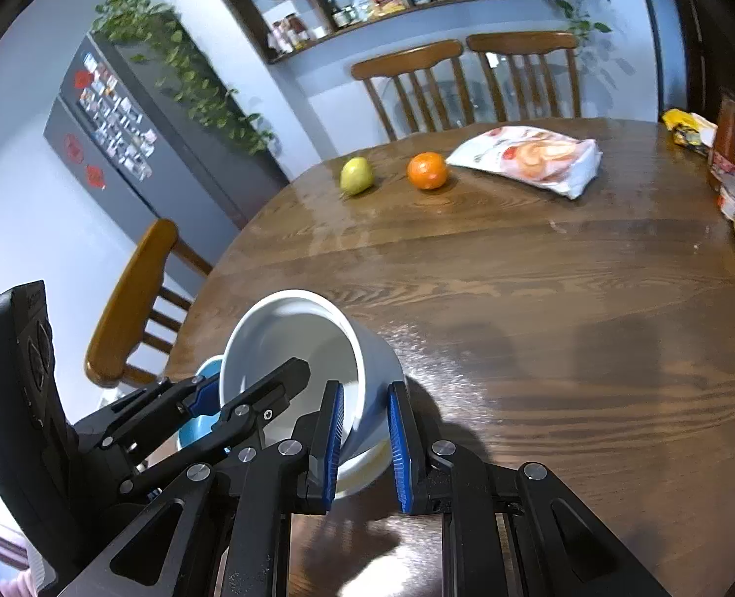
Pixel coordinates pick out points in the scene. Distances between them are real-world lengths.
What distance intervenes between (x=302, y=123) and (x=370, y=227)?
3.619 feet

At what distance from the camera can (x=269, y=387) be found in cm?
13.0

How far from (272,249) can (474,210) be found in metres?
0.34

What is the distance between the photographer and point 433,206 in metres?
0.41

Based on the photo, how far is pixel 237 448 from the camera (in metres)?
0.10

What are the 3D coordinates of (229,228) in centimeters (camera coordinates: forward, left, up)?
(122.8, 60.9, 31.5)

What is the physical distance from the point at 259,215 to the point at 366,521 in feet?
2.01

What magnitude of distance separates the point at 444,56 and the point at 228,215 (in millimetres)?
1075

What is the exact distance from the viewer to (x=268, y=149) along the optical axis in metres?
1.37

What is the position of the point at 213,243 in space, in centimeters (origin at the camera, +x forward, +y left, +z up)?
(132.2, 74.2, 27.1)

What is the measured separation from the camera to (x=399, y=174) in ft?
1.63

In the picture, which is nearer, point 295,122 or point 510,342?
point 510,342

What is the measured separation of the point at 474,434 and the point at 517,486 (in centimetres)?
17.2

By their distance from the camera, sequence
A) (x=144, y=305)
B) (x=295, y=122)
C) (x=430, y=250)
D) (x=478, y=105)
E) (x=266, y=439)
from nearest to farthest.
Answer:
(x=266, y=439) → (x=430, y=250) → (x=144, y=305) → (x=478, y=105) → (x=295, y=122)

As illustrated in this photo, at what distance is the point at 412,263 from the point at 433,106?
1.01 meters

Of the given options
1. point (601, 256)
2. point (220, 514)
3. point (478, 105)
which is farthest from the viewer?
point (478, 105)

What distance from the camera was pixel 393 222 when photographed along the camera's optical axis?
0.42 m

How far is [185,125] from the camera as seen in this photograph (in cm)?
92.0

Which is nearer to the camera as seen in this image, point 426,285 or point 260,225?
point 426,285

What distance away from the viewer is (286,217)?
1.847ft

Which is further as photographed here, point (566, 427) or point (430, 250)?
point (430, 250)

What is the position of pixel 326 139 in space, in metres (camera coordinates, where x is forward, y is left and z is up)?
(1.389, 0.207, 0.811)

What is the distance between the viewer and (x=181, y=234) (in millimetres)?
1295
